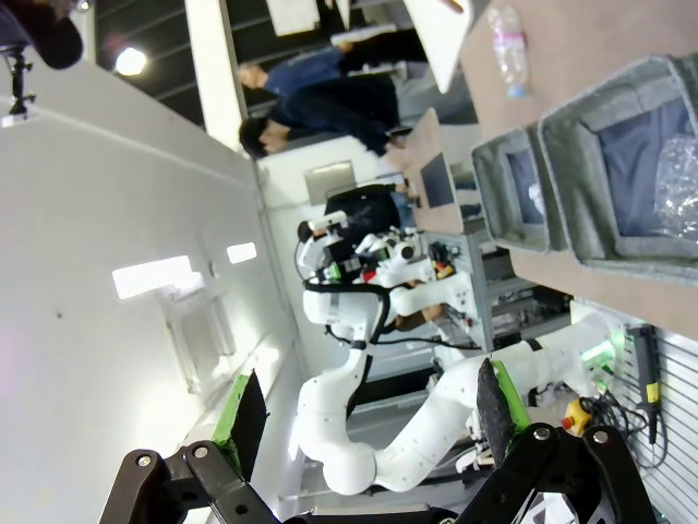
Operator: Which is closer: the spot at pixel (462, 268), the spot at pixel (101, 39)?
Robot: Depth-wise, of the spot at pixel (462, 268) and the spot at pixel (101, 39), the nearer is the spot at pixel (462, 268).
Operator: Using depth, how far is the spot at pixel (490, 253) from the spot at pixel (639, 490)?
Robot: Straight-line distance, the spot at pixel (490, 253) to the spot at pixel (639, 490): 2.48 meters.
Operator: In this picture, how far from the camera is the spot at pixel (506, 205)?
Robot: The spot at pixel (506, 205) is at a depth of 0.86 meters.
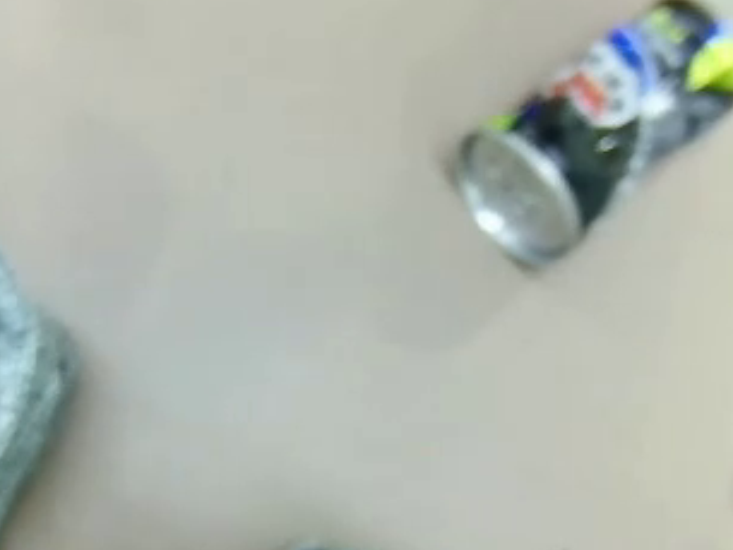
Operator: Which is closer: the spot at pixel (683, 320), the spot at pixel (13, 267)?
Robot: Depth-wise, of the spot at pixel (683, 320) and the spot at pixel (13, 267), the nearer is the spot at pixel (13, 267).
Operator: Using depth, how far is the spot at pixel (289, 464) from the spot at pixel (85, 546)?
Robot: Straight-line distance, the spot at pixel (289, 464) to the spot at pixel (85, 546): 0.07 meters.
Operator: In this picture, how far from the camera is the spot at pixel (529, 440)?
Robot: The spot at pixel (529, 440) is at a depth of 0.29 meters.
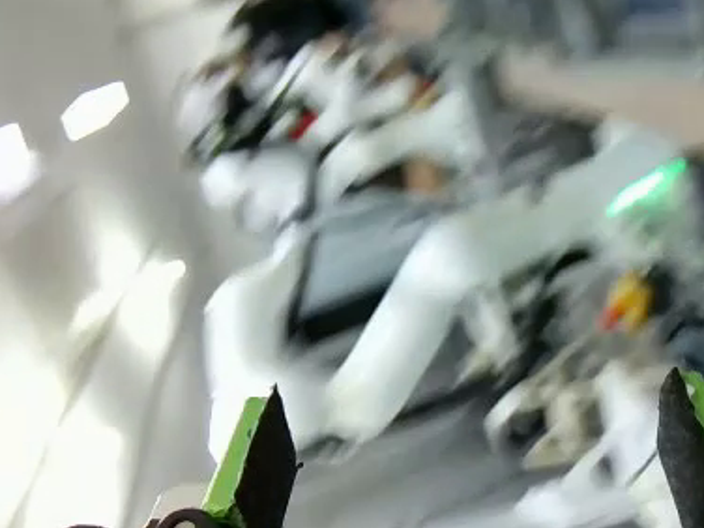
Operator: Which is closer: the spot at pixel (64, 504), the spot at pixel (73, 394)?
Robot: Depth-wise, of the spot at pixel (64, 504) and the spot at pixel (73, 394), the nearer is the spot at pixel (64, 504).
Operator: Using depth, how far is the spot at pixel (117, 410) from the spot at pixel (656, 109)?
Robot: Straight-line distance, the spot at pixel (117, 410) to the spot at pixel (656, 109): 3.08 meters.
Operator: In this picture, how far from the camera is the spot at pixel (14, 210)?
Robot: The spot at pixel (14, 210) is at a depth of 2.88 meters.
